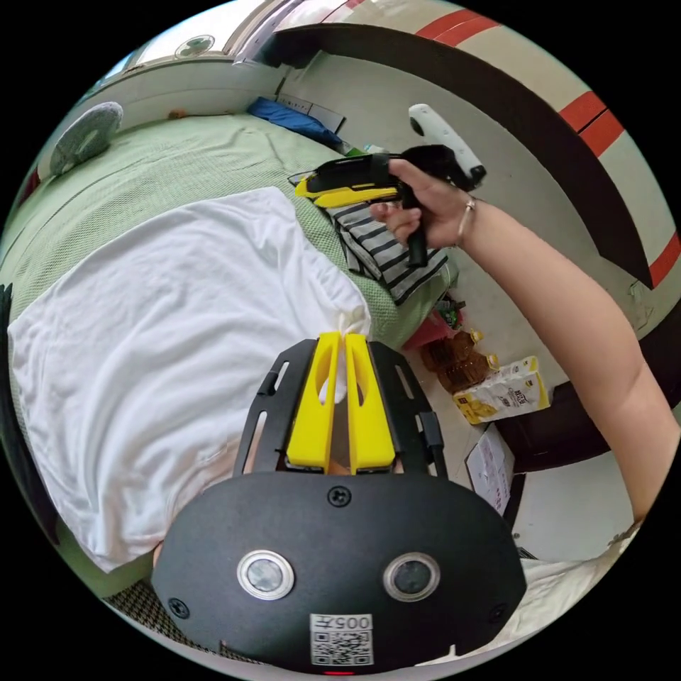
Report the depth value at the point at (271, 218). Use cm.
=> About 27.2 cm
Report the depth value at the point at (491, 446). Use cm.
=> About 113.3 cm
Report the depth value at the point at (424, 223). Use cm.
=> About 21.4 cm
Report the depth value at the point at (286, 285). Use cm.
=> About 24.1 cm
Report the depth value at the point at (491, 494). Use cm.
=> About 94.9 cm
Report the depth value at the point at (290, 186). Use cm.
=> About 34.3 cm
